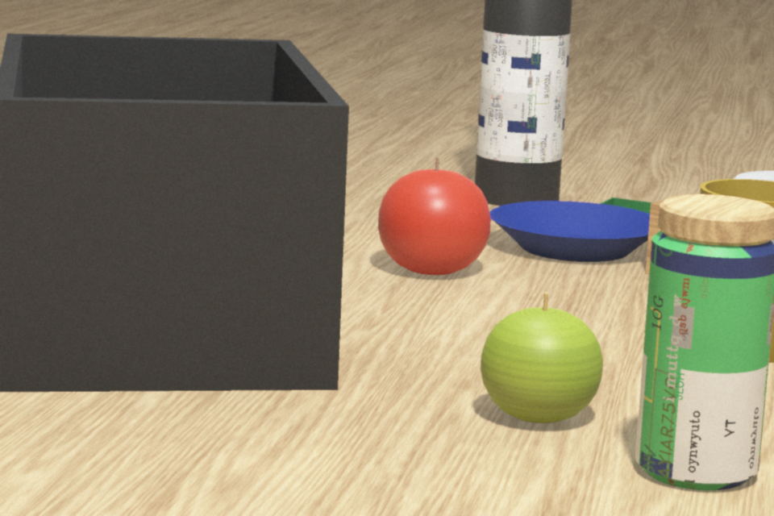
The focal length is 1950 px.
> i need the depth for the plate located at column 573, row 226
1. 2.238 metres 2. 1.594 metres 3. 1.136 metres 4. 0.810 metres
2
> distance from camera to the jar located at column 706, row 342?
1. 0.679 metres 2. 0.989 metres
2
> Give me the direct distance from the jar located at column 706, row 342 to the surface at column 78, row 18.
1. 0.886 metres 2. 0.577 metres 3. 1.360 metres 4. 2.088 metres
4
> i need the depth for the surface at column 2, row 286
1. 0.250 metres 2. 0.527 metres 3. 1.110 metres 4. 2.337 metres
3
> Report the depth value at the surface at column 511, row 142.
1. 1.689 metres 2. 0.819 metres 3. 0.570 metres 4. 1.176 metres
1
